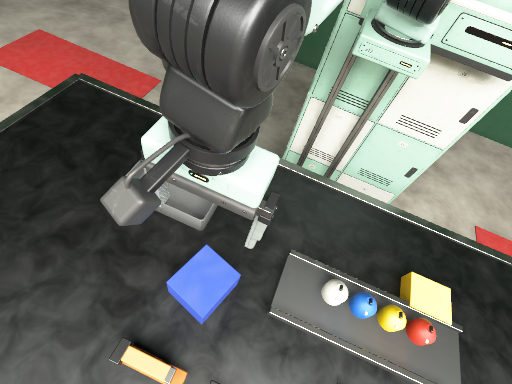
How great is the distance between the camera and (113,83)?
2067 millimetres

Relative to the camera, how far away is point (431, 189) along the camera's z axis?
2074mm

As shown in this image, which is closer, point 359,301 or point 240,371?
point 240,371

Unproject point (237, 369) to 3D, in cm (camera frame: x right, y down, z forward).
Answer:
(-3.2, 30.9, 49.2)

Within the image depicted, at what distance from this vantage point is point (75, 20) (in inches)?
95.77

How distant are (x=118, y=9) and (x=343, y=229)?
3.06 m

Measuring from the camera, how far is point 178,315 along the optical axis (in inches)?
20.58

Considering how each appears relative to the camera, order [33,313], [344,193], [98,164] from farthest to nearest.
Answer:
[344,193]
[98,164]
[33,313]

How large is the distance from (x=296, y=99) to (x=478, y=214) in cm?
160.5

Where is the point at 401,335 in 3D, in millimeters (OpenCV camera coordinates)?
(285, 281, 553)

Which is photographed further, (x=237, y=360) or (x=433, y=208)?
(x=433, y=208)

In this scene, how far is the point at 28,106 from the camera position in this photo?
0.72 metres

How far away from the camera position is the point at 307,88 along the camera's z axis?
2.51m

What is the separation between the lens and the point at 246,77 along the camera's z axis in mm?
138

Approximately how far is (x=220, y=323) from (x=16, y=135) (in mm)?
651

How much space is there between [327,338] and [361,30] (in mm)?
688

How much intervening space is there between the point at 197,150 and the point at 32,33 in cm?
291.2

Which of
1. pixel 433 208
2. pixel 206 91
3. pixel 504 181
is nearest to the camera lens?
pixel 206 91

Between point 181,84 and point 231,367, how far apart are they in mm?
487

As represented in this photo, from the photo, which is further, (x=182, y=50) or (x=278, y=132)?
(x=278, y=132)

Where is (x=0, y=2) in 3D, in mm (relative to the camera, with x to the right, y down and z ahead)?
(-2149, -1594, 2378)

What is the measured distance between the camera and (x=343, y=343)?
51.4cm

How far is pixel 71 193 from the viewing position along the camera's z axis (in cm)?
61.9
